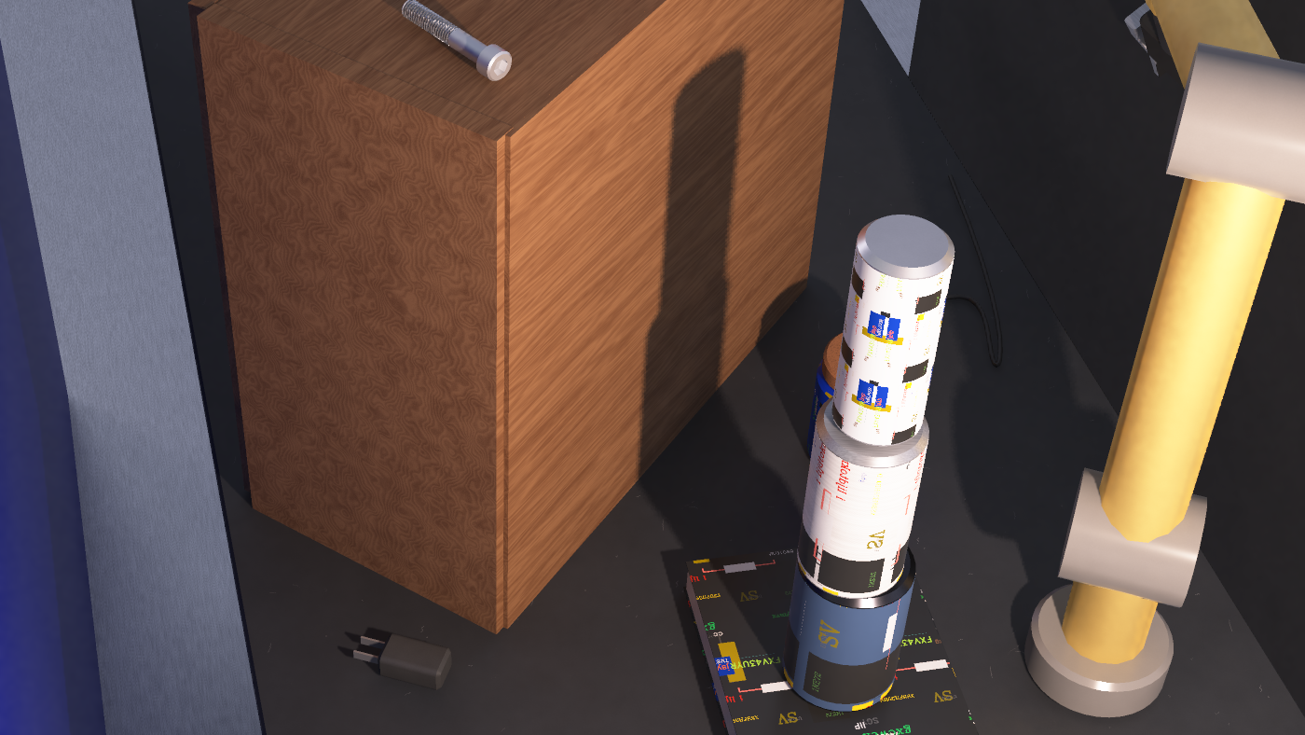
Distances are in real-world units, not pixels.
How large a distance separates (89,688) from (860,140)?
33.89 inches

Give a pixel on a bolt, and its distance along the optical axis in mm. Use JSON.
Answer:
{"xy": [460, 41], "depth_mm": 1196}

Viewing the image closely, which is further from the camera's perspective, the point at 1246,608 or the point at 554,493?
the point at 1246,608

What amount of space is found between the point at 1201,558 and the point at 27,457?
0.858 meters

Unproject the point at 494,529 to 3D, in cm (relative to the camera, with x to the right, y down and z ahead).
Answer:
(-10.2, 10.4, 136.3)

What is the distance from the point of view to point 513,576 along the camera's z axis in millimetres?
1408

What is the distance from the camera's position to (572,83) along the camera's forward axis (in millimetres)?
1196

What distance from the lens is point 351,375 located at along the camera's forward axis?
134.8 centimetres

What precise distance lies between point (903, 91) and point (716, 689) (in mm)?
720

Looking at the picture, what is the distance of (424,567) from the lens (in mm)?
1432

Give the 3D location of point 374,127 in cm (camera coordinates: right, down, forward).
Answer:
(-15.8, -13.6, 119.8)

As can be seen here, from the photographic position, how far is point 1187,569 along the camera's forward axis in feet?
4.305

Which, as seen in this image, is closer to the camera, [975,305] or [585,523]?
[585,523]

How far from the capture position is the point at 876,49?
1969mm

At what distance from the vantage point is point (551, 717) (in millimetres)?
1383

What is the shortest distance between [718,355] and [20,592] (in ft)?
1.808

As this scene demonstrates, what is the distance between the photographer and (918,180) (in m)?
1.826

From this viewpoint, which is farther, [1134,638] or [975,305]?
[975,305]
